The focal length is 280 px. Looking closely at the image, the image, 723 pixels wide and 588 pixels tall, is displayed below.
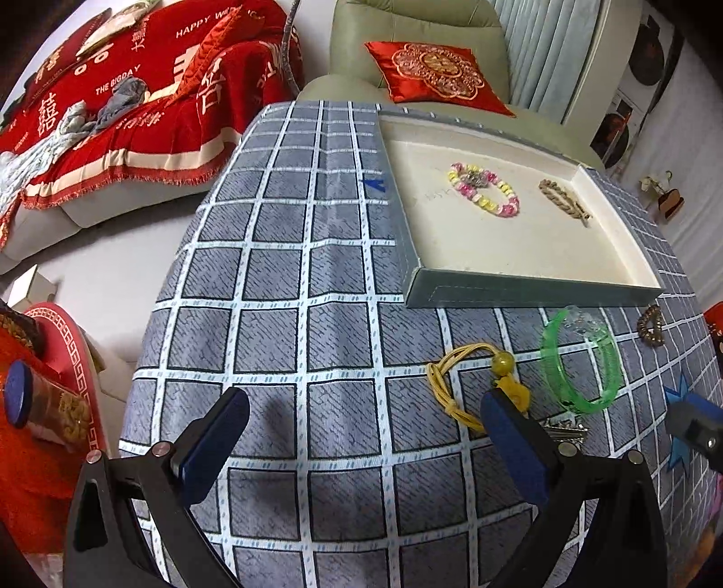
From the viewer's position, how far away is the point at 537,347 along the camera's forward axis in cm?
14.9

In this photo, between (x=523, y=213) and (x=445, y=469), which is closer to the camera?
(x=445, y=469)

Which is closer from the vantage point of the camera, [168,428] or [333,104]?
[168,428]

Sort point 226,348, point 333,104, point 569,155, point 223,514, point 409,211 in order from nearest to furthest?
1. point 223,514
2. point 226,348
3. point 409,211
4. point 333,104
5. point 569,155

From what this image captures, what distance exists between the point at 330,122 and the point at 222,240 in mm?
217

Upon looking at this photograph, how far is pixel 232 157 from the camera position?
217mm

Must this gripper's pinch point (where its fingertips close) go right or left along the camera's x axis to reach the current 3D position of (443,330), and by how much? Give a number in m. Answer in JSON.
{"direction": "right", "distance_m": 0.043}

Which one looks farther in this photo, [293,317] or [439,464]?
[293,317]

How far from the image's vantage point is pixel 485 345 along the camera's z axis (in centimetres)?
14.3

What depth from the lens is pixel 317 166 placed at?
0.217m

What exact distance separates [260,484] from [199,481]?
0.049 m

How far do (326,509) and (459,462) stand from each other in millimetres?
66

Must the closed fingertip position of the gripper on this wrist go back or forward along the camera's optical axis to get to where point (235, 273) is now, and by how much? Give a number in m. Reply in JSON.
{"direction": "forward", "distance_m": 0.024}

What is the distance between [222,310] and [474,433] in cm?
15.0

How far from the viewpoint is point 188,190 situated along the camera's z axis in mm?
741

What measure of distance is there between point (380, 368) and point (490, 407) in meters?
0.058

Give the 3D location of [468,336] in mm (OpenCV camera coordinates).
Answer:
(59, 15, 149)

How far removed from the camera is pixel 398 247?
0.163 m

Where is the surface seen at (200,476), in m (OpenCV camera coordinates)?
(-0.051, 0.052, 0.064)

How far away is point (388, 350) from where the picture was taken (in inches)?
5.58

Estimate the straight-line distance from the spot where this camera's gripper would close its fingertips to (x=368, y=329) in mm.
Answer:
29

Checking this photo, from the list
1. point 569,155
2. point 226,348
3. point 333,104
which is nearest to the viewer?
point 226,348

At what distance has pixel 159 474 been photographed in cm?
5.1

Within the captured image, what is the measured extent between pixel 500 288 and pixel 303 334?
0.108 m

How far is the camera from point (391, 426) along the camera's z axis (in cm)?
12.2

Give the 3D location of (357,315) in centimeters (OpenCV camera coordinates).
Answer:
(-0.4, 0.3, 15.0)

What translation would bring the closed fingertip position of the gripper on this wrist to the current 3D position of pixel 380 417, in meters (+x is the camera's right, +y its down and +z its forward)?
(0.008, 0.016, -0.006)
